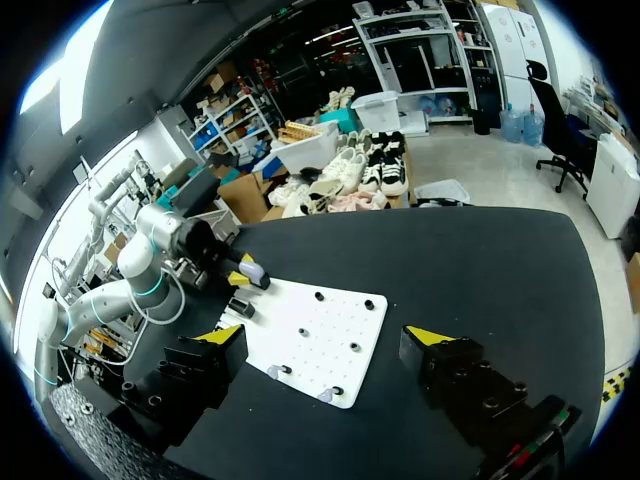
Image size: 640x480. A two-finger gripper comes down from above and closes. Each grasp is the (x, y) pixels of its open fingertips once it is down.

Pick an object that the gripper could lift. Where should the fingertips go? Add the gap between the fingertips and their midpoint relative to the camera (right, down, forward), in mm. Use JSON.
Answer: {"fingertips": [[241, 329], [267, 299]], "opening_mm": 72, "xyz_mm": [-121, 109, 338]}

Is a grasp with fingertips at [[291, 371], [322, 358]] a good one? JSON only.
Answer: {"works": false, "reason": "misses"}

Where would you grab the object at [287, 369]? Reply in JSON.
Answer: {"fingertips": [[269, 377], [297, 366]]}

